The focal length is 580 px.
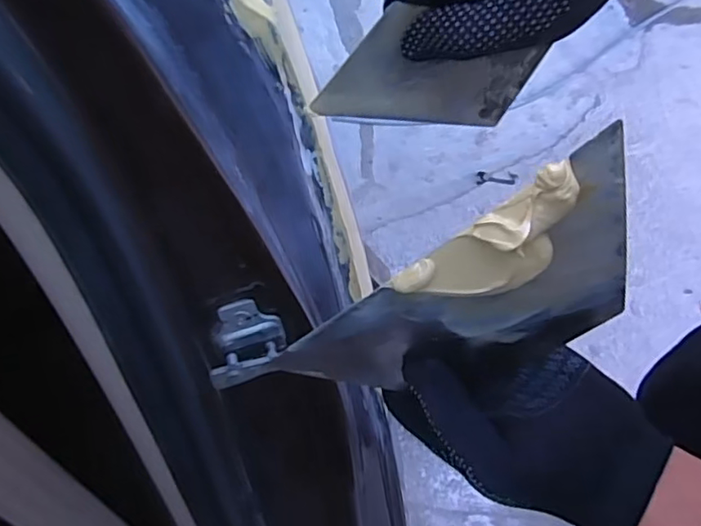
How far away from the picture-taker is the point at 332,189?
1.361 feet

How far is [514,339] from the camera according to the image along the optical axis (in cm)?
29.0

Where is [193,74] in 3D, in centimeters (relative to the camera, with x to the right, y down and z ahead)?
(-8.5, -10.1, 31.3)

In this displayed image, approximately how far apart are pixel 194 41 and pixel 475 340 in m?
0.210

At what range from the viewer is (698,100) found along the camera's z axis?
5.959 feet

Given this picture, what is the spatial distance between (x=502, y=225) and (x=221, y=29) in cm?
18.4

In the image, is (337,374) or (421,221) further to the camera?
(421,221)

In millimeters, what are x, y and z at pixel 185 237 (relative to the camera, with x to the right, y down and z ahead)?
(-97, -15, 340)

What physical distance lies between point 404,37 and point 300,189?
0.433 ft

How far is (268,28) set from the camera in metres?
0.318

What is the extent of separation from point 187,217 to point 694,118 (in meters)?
1.870

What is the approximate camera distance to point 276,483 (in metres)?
0.531

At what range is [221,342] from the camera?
0.398 metres

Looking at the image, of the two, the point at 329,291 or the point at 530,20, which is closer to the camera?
the point at 530,20

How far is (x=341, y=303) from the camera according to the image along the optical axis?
1.478 ft

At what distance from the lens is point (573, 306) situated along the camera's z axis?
278 millimetres

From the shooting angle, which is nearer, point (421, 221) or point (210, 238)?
point (210, 238)

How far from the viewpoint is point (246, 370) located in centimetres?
38.1

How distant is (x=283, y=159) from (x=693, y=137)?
1.720 meters

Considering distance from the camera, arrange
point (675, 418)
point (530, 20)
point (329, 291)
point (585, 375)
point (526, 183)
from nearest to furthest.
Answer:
point (530, 20) < point (585, 375) < point (329, 291) < point (675, 418) < point (526, 183)

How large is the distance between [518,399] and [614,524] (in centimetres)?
7.1

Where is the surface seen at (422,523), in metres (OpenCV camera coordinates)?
(0.147, 0.529, 1.182)

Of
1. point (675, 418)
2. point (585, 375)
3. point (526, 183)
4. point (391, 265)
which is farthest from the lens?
point (526, 183)
